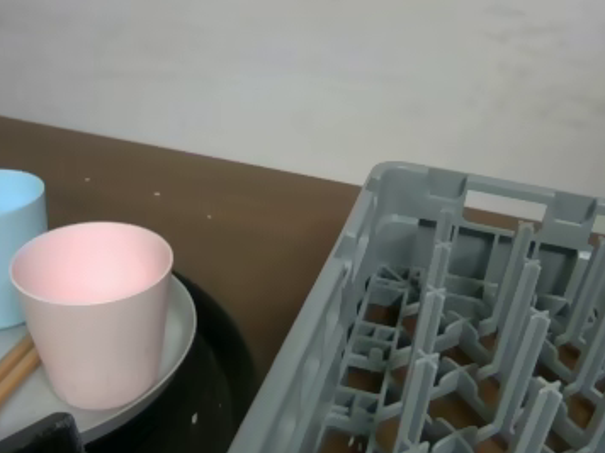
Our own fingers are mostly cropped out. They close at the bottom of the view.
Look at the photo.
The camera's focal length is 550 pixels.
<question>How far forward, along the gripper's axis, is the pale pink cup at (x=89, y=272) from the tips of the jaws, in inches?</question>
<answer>8.1 inches</answer>
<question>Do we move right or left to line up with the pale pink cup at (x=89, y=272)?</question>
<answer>Left</answer>
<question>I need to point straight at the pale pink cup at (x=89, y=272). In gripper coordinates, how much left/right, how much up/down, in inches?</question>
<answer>5.8 inches to the left, then 2.9 inches down</answer>
